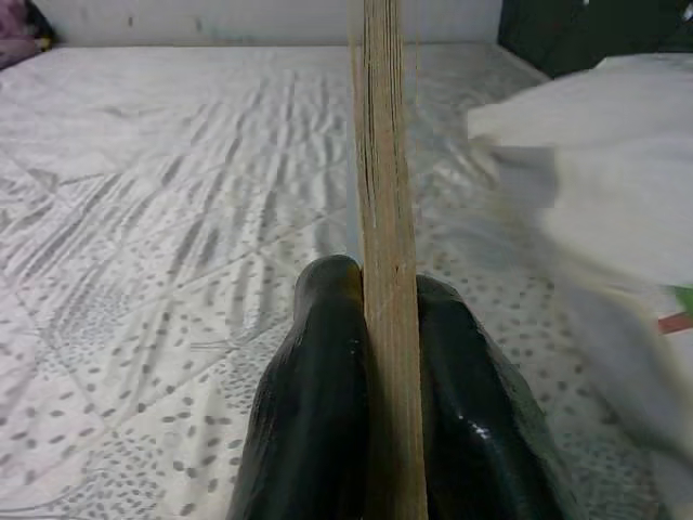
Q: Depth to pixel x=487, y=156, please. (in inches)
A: 21.8
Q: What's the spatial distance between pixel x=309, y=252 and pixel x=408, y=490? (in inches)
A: 15.9
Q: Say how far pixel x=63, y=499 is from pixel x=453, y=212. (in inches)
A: 17.7
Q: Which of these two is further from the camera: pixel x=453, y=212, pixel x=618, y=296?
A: pixel x=453, y=212
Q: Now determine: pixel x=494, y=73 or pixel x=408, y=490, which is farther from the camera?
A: pixel x=494, y=73
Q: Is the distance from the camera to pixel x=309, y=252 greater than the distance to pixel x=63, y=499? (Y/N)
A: Y
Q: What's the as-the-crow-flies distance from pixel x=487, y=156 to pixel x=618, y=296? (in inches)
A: 11.9
